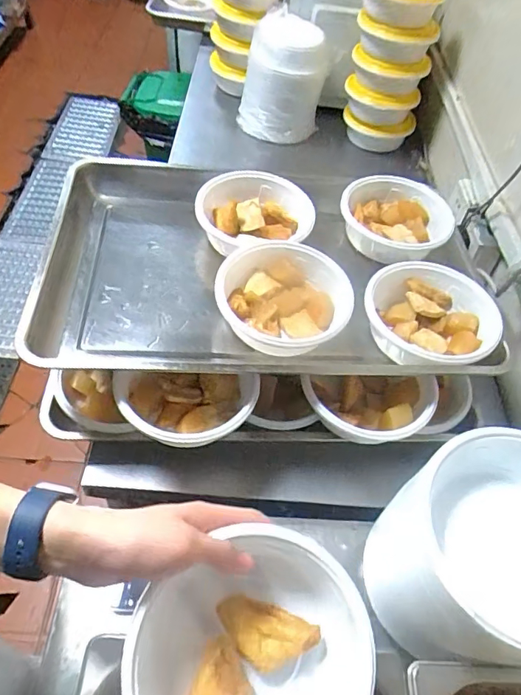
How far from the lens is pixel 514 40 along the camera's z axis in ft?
3.055

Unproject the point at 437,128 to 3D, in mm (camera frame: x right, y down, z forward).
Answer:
(404, -500, 1132)

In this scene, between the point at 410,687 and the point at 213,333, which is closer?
the point at 410,687

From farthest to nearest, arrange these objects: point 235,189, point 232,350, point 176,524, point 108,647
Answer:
point 235,189, point 232,350, point 108,647, point 176,524

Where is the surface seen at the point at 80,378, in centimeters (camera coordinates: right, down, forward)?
(-25.3, 4.3, 70.0)

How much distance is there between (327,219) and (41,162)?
7.472 feet

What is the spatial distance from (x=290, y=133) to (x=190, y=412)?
852mm

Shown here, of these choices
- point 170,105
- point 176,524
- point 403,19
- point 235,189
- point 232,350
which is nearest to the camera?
point 176,524

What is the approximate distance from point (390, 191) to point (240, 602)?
665 millimetres

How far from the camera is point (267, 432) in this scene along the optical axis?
2.115ft

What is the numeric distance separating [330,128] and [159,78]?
3.694 feet

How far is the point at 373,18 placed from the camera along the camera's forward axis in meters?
0.971

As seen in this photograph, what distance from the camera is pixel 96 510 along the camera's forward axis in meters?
0.340

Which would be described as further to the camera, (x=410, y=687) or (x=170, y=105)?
(x=170, y=105)

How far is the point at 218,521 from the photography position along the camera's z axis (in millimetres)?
364

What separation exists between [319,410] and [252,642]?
279mm

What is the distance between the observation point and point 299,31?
111.6cm

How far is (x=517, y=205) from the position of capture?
778 mm

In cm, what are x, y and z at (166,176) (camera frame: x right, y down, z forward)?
(-15.1, -27.4, 79.7)

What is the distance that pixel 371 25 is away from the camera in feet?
3.214

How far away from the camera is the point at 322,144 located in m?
1.231

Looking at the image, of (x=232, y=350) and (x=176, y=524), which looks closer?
(x=176, y=524)

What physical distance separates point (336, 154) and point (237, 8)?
40.0cm
